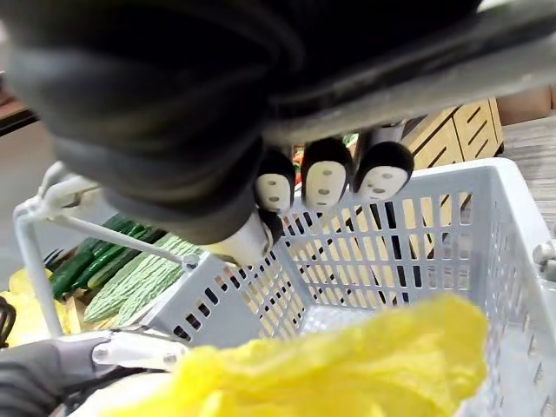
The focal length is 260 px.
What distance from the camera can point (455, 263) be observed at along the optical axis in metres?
0.26

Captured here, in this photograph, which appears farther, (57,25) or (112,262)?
(112,262)

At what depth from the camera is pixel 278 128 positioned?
0.226 ft

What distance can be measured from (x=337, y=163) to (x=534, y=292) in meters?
0.12

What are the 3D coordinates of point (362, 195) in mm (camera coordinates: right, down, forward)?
(34, -9, 99)

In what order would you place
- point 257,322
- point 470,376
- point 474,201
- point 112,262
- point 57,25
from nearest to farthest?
point 57,25 < point 470,376 < point 474,201 < point 257,322 < point 112,262

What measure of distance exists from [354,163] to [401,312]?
4.06 inches

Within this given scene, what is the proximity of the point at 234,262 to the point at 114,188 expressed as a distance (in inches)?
2.23

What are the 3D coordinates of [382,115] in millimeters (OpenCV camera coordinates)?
(26, -24, 61)

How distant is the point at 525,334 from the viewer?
0.14 m

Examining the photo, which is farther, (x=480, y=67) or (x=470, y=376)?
(x=470, y=376)

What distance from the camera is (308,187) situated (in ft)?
0.30

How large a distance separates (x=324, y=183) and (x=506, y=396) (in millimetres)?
204

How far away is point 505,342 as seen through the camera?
17.1 centimetres

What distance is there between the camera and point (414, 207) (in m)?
0.26

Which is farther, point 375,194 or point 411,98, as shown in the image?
point 375,194

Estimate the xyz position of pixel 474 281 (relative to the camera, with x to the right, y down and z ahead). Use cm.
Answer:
(20.1, 6.2, 25.8)

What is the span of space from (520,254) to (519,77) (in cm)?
13.5

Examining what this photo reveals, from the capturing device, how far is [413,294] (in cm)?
30.0

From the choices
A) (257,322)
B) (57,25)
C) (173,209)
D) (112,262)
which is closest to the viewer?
(57,25)

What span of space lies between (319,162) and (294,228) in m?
0.25

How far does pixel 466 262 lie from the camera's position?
0.839 feet

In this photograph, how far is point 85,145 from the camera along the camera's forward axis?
0.173ft
